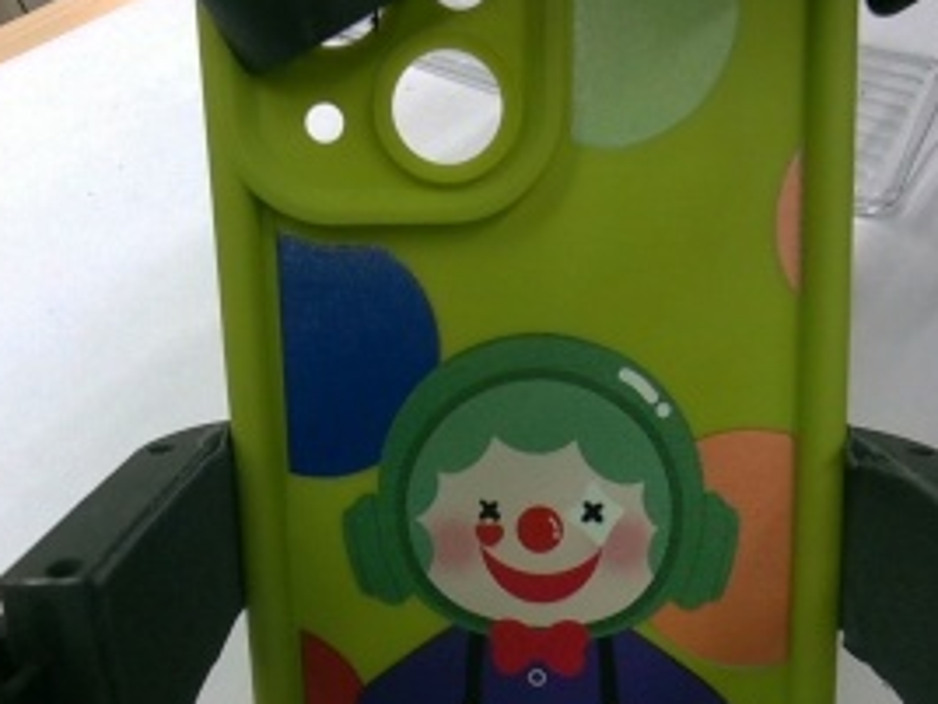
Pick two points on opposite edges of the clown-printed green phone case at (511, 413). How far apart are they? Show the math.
Actual size ≈ 6.7 cm
Opposite edges: (232, 413), (841, 413)
Apparent size = 841 − 232 = 609 px
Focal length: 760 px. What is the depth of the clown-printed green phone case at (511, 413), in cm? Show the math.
Depth = focal length × actual size ÷ apparent size = 760 × 6.7 ÷ 609 = 8.4 cm
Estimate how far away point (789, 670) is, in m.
0.086
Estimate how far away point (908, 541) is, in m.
0.075
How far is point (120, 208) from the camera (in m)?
0.271
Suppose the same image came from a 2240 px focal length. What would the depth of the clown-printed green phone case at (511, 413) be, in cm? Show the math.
Depth = focal length × actual size ÷ apparent size = 2240 × 6.7 ÷ 609 = 24.6 cm
